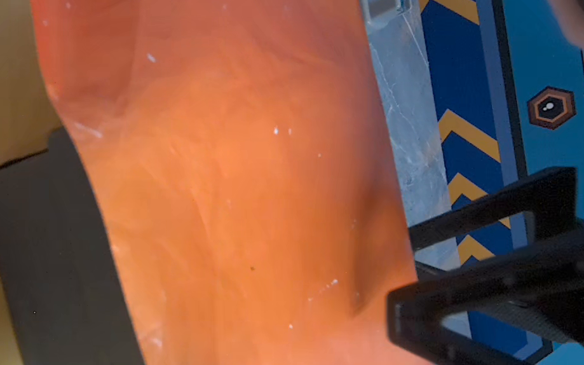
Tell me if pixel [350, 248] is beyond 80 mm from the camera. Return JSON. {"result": true}
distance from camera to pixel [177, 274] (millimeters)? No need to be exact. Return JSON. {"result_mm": 83}
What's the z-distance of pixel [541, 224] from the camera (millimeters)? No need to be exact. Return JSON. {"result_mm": 208}
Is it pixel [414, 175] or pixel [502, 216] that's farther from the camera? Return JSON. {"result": "pixel [414, 175]"}
